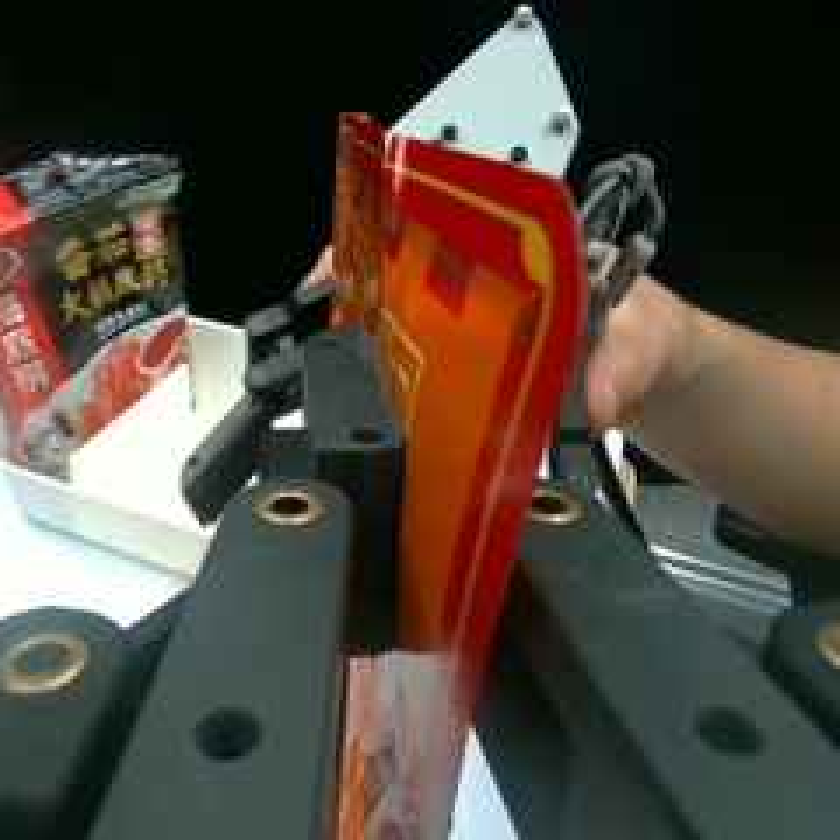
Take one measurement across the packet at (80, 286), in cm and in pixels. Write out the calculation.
Real span: about 15.3 cm
Opposite edges: (32, 166), (129, 406)
Span in pixels = sqrt((129 - 32)^2 + (406 - 166)^2) = 259 px
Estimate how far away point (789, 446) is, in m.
0.346
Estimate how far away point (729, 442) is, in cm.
34.7
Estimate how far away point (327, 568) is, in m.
0.069
